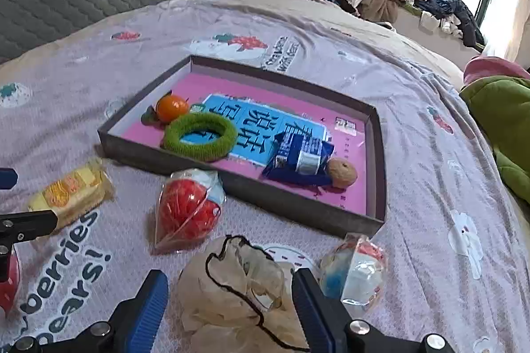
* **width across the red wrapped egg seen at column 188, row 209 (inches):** 1.8
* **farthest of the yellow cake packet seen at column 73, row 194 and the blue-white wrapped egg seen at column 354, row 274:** yellow cake packet
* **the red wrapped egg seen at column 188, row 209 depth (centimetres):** 18.5
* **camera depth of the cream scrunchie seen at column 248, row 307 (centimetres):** 13.4
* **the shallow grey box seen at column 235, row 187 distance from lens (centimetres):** 24.6
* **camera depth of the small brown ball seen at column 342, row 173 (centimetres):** 25.5
